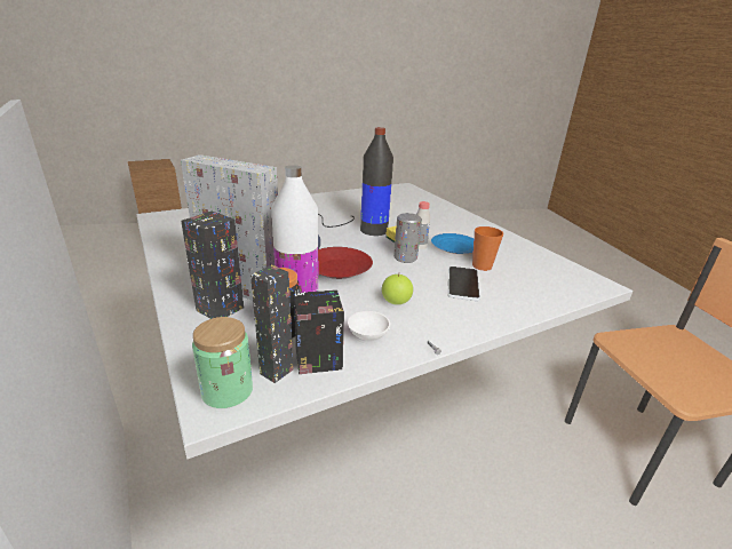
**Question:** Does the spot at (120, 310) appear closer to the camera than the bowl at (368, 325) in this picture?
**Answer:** Nope

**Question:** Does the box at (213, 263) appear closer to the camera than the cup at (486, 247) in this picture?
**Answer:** Yep

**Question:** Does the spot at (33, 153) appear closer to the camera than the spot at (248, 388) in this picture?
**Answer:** Nope

